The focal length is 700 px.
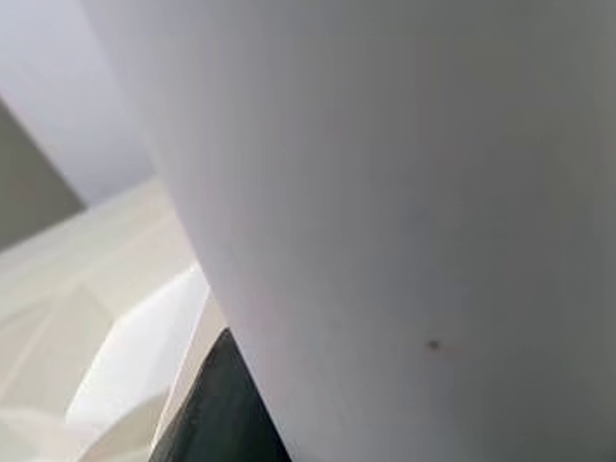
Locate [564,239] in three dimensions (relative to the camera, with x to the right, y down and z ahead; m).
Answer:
(0.020, 0.001, 0.052)

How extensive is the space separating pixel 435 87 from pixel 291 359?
24 mm

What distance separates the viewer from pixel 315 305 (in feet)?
0.177

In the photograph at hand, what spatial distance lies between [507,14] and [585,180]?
0.047 feet

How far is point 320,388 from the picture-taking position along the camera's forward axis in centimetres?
5.7

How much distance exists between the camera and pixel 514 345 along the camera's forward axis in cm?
5.2

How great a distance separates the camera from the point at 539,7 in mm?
50

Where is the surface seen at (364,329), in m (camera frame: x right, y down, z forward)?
(0.004, 0.007, 0.053)

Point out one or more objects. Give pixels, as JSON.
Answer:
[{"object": "loose leg", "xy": [397, 163]}]

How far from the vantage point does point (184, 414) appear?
0.228ft

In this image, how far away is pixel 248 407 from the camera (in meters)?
0.066

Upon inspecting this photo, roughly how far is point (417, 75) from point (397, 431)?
2.8cm

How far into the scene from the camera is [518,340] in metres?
0.052

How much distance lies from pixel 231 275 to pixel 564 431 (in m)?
0.030

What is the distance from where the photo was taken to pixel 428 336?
52mm
